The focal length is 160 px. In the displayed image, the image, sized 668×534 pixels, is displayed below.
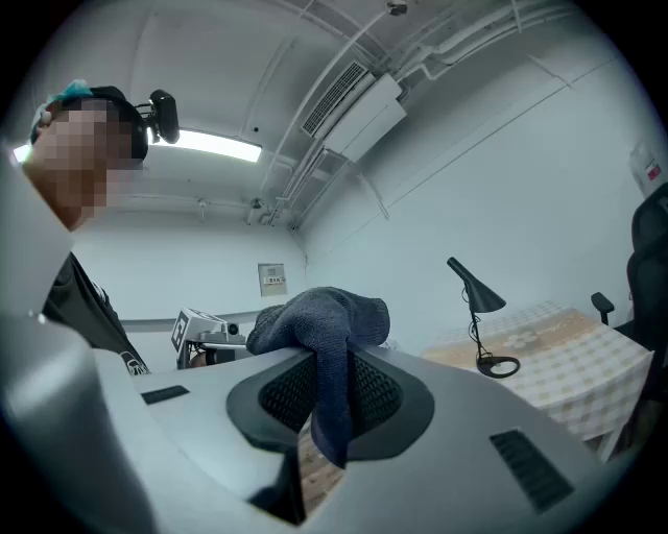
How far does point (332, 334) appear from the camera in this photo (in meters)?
0.09

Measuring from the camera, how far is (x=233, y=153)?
1.26 meters

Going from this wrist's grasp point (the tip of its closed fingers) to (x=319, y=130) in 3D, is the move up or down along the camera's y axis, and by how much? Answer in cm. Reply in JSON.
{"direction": "up", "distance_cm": 147.9}

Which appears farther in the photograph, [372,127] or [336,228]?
[336,228]

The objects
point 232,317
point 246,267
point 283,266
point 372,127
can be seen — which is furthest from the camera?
point 283,266

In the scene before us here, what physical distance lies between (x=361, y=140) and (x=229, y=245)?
244.8cm

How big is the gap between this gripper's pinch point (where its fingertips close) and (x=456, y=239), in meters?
1.57

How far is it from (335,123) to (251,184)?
158.8cm

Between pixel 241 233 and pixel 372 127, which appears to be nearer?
pixel 372 127

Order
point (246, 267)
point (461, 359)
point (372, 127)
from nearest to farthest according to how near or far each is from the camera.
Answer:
point (461, 359) < point (372, 127) < point (246, 267)

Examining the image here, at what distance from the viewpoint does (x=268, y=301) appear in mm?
2403

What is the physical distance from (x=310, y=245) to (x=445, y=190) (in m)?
2.33

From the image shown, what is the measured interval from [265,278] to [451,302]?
254.7cm

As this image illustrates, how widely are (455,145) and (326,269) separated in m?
2.37

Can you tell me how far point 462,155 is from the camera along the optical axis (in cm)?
103.8

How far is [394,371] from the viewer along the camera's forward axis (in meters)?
0.06

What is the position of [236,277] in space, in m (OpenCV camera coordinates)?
(-1.481, 0.203, 2.222)

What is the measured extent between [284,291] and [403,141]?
9.174 ft

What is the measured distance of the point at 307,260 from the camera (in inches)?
121.16

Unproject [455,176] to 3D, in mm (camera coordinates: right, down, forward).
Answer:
(1143, -818, 1129)

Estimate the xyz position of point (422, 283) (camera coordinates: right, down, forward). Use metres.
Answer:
(0.894, 0.182, 1.439)

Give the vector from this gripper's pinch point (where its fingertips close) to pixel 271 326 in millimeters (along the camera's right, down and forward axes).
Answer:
(-38, -7, 2)

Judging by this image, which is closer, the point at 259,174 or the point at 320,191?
the point at 259,174

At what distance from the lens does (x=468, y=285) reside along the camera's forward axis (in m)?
0.53

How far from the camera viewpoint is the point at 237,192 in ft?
7.39

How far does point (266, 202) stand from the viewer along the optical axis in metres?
2.49

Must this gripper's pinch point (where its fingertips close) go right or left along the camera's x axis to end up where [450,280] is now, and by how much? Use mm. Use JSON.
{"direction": "right", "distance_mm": 1071}
